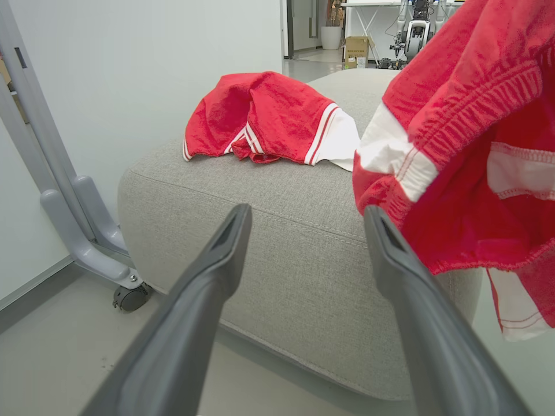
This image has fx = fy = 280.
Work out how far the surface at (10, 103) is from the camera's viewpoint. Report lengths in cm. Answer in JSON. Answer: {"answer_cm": 50.4}
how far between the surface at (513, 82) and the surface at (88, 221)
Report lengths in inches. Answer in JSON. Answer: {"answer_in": 30.7}
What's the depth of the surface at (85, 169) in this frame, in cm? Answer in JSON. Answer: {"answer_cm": 64.8}
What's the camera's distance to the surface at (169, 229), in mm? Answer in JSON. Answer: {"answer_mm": 408}
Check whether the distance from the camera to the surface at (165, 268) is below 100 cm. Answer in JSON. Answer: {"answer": true}
